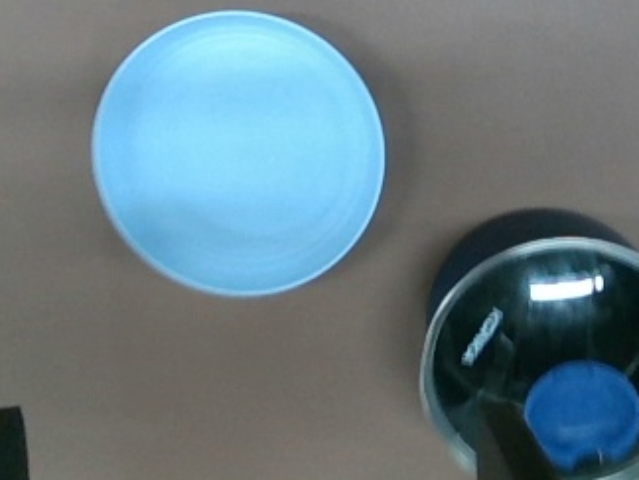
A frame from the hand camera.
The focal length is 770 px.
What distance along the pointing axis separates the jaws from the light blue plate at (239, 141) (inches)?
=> 15.1 inches.
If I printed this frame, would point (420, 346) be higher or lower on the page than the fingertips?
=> Higher.
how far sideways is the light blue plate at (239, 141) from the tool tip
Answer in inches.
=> Left: 1.2 inches.
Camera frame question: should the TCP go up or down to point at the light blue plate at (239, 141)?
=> Up.
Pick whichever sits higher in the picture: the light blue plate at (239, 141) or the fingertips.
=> The light blue plate at (239, 141).
